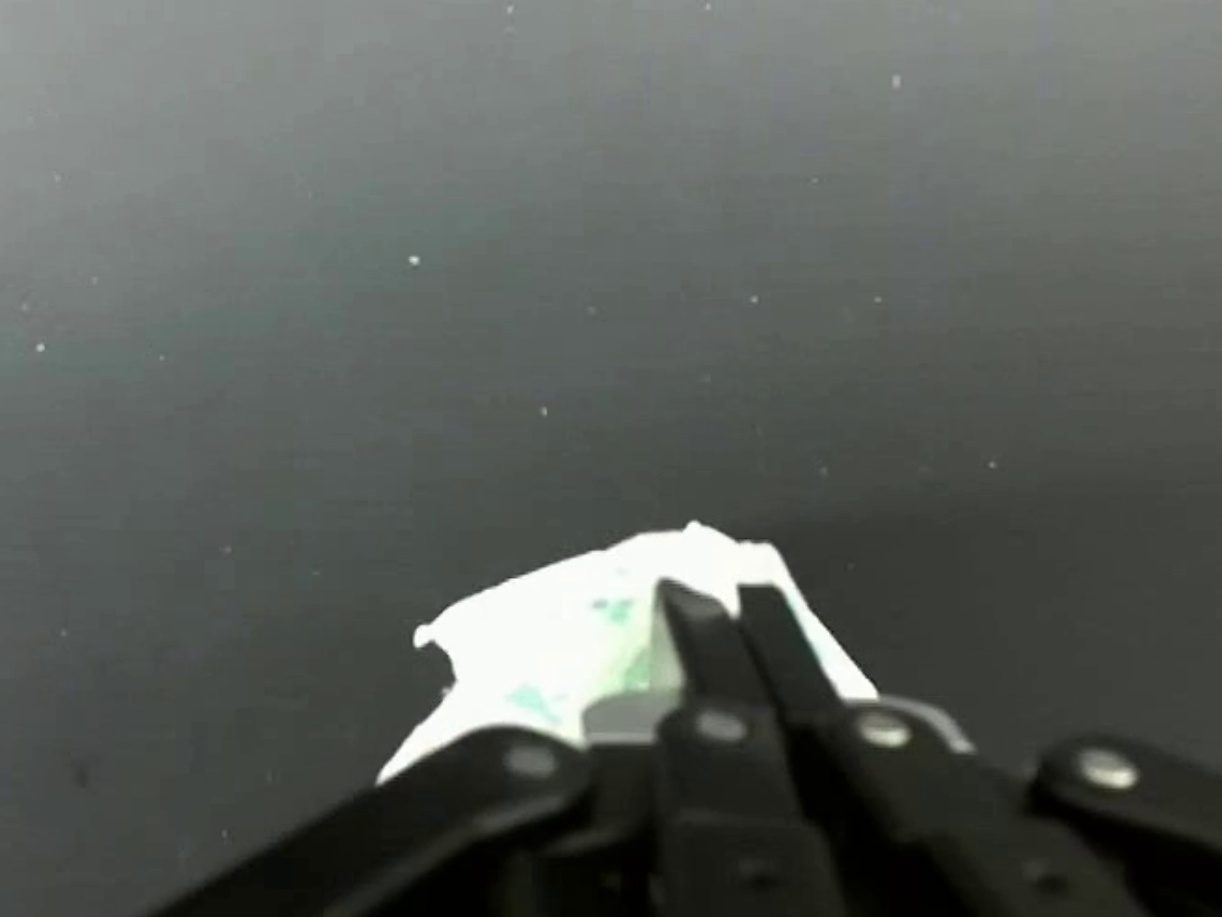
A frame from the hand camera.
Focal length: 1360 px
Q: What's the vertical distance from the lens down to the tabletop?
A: 411 mm
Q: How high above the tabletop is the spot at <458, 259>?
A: 0 mm
